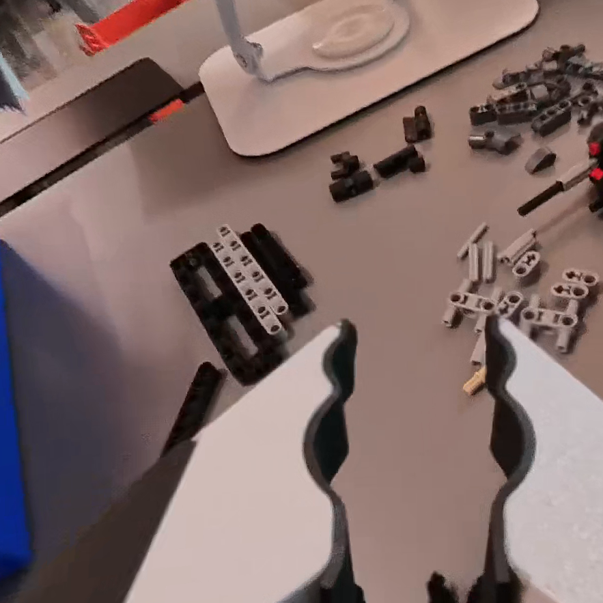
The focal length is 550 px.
Query: Please tell me whether the surface at 208,20 or the surface at 288,365 is farther from the camera.
Result: The surface at 208,20
Query: Find the depth of the surface at 118,530. Roughly is fine. Say it as you would aloud.
Result: Eight centimetres
Query: In the actual world, the surface at 208,20 is how far from the surface at 425,354? Roughly is fine. Say it as you would aloud.
Result: Forty-four centimetres
Query: Distance, the surface at 242,232 to the surface at 288,365? Roughly is fine. Say it as you would aloud.
Result: Twenty-three centimetres
Query: Camera distance of the surface at 478,509? Roughly is fine. Say it as you would aloud.
Result: Eighteen centimetres
